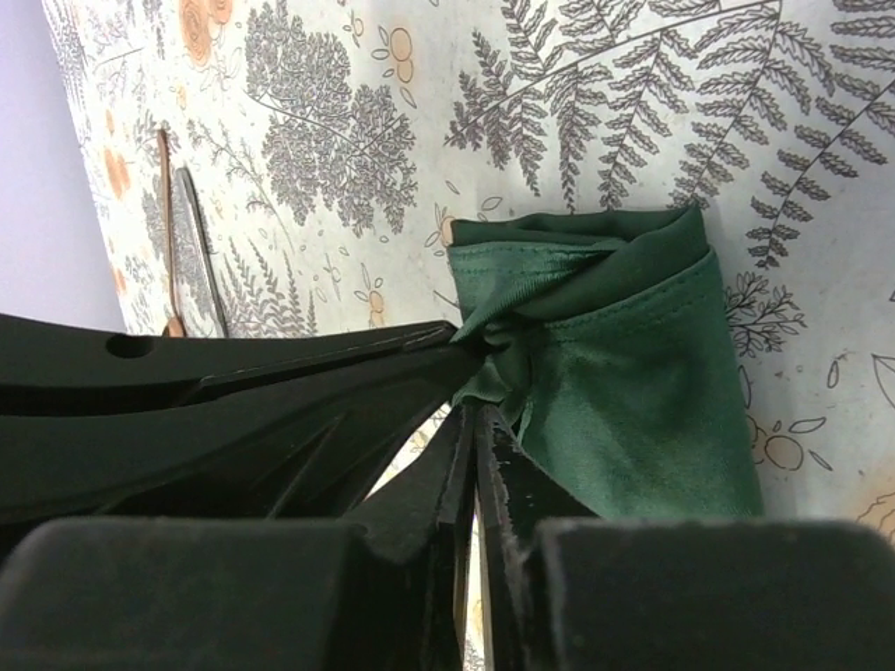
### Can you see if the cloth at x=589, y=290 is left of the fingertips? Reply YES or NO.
NO.

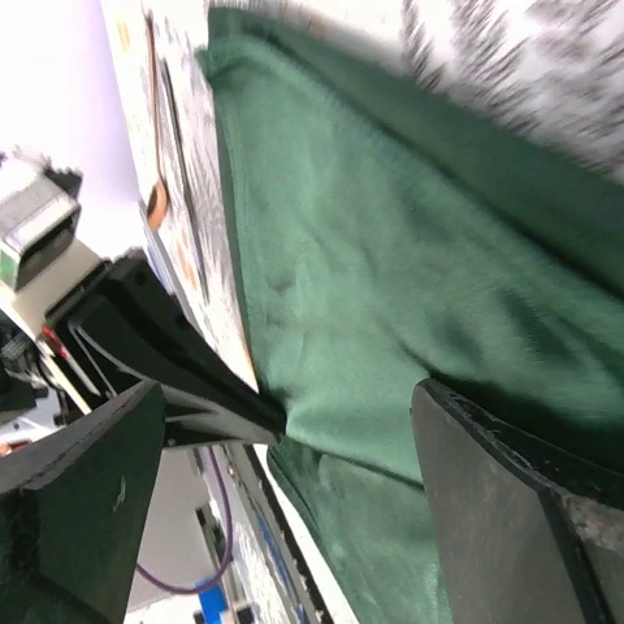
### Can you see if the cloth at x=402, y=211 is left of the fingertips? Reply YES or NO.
NO.

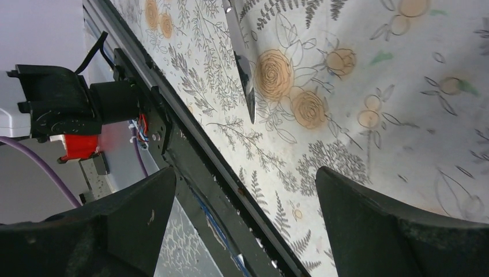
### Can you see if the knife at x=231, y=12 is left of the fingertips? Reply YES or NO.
YES.

